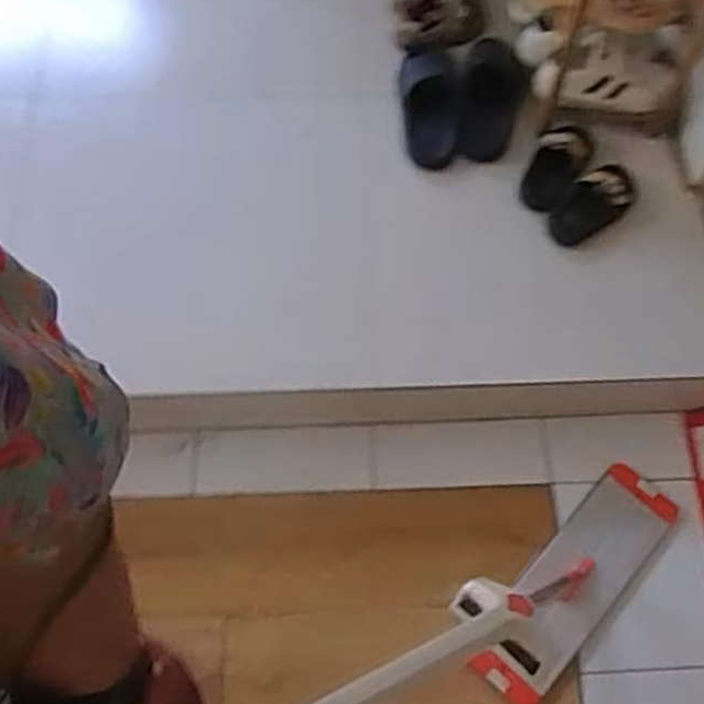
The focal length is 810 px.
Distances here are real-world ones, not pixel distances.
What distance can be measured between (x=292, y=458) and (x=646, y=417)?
2.008ft

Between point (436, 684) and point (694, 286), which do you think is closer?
point (436, 684)

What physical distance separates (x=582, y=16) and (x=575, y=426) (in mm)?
687

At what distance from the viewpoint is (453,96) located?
1.516m

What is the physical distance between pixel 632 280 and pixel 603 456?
0.997 ft

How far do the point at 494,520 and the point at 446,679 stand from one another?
250mm

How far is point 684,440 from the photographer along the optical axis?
135.6 cm

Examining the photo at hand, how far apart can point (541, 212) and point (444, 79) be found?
0.336 meters

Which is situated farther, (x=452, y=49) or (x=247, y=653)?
(x=452, y=49)

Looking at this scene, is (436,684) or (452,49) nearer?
(436,684)

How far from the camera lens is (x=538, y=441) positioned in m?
1.365

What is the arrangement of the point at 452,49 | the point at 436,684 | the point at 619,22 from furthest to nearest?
the point at 452,49, the point at 619,22, the point at 436,684

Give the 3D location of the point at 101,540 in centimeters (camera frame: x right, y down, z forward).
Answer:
(-12.8, 9.6, 42.3)

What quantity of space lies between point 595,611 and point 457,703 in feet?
0.807

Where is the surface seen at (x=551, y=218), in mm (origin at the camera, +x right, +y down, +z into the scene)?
(351, -236, 1398)

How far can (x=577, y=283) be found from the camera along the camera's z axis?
4.629 ft

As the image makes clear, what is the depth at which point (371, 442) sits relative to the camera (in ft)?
4.460

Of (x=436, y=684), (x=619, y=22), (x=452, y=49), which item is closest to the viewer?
(x=436, y=684)

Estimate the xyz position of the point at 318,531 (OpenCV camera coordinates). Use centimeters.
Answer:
(-5.2, 28.7, 129.9)

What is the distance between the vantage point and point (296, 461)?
1.347 metres

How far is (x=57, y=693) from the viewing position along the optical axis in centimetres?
45.0

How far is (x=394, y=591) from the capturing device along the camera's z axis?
49.15 inches

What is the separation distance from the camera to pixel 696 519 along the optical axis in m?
1.307
